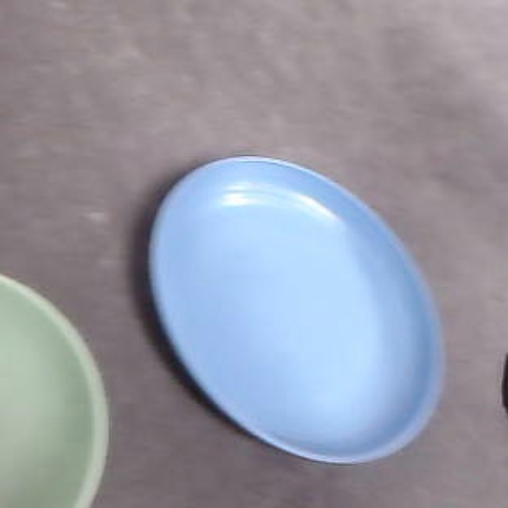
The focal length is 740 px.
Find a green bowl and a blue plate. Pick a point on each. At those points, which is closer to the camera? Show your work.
Green bowl: at (23, 459), depth ≈ 33.3 cm
Blue plate: at (295, 308), depth ≈ 46.9 cm
Compare the depths: 33.3 < 46.9
Closer: green bowl
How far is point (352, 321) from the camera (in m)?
0.487
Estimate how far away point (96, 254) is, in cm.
42.5
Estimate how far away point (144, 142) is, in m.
0.490
